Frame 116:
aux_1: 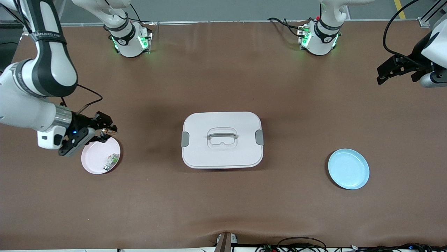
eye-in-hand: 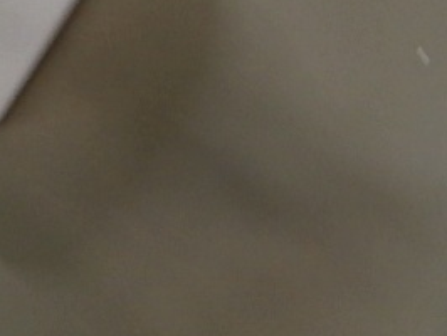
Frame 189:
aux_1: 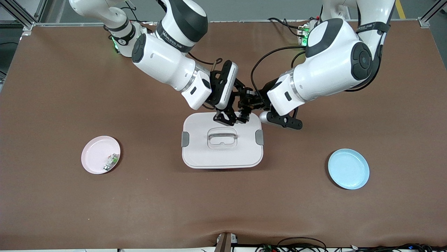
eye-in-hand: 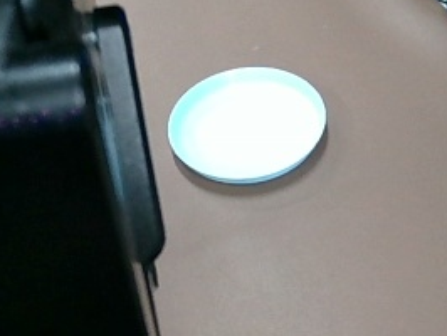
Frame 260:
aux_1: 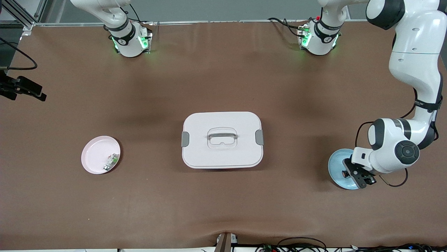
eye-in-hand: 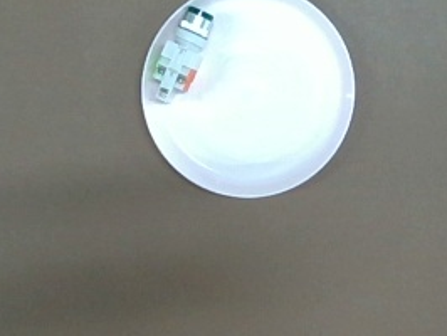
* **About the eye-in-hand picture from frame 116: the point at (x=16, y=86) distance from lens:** 46.5 cm
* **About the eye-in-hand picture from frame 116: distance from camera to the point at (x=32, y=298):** 46.8 cm
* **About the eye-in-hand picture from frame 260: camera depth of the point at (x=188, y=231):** 59.7 cm
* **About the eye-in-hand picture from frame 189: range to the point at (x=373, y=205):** 68.8 cm
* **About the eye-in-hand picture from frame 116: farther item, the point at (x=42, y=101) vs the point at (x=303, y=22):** The point at (x=42, y=101)
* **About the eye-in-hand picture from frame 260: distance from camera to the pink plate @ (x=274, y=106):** 57.9 cm
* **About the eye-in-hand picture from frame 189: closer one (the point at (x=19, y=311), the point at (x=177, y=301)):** The point at (x=19, y=311)
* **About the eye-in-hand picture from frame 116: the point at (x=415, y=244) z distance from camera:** 38.2 cm
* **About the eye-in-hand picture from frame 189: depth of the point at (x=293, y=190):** 71.8 cm
